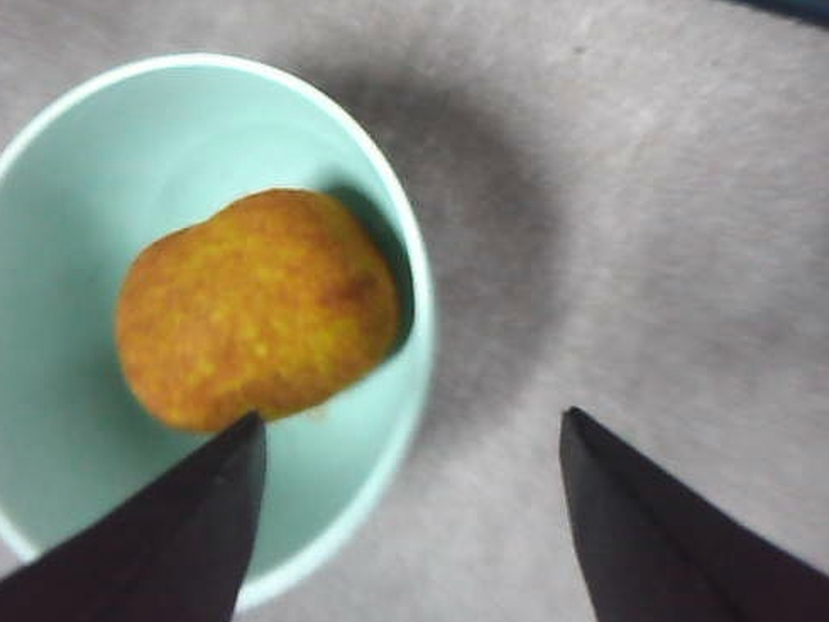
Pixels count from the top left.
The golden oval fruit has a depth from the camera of 171 mm.
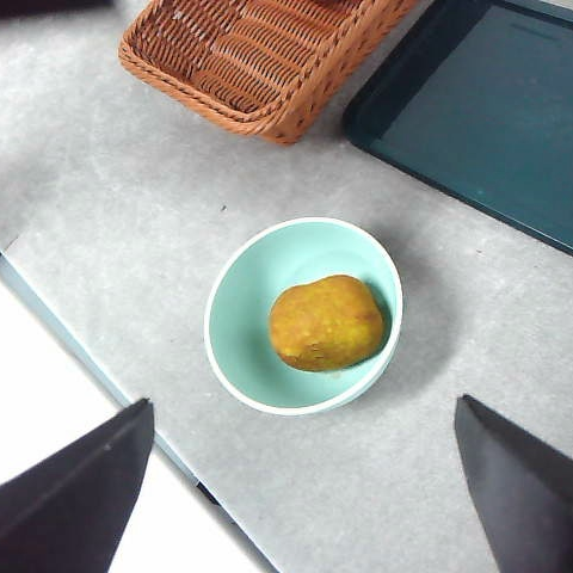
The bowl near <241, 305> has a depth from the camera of 349 mm.
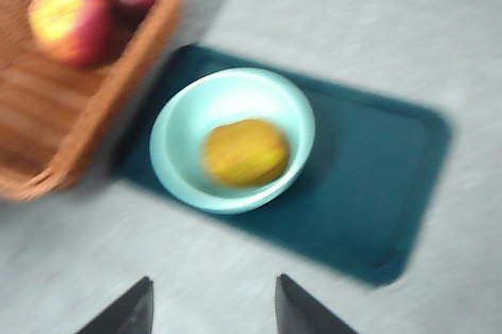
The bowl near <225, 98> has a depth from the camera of 409 mm.
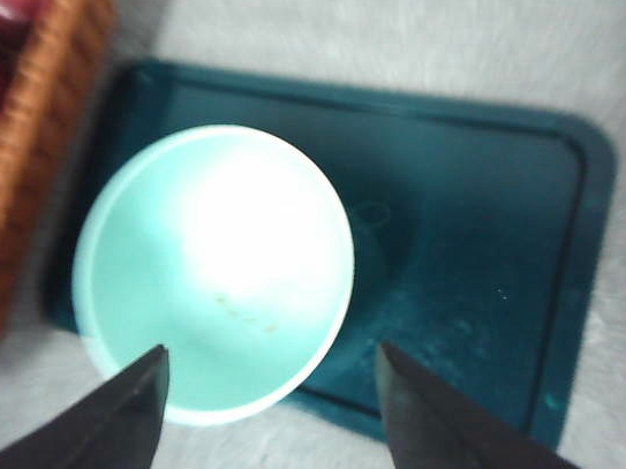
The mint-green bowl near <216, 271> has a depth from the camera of 266 mm.
